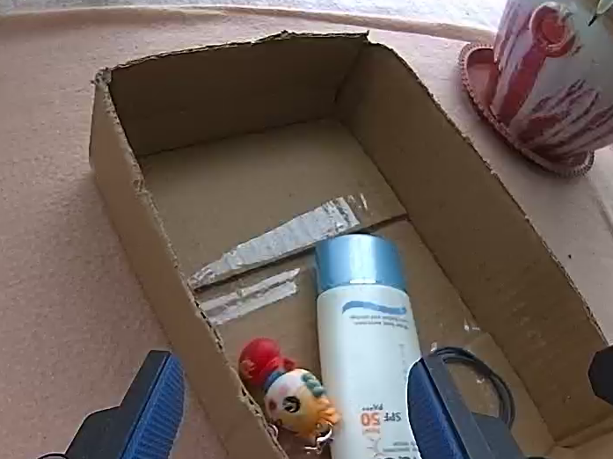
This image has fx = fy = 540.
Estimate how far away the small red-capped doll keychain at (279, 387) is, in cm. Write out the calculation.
Real size ≈ 5.0 cm
Edge pixels: (239, 353), (332, 433)
Size in the image = √((332 − 239)² + (433 − 353)²) = 123 px
Distance = focal length × real size / size in the image = 540 × 5.0 / 123 = 22.0 cm
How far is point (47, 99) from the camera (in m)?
0.269
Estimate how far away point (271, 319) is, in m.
0.244
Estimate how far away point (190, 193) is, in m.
0.265
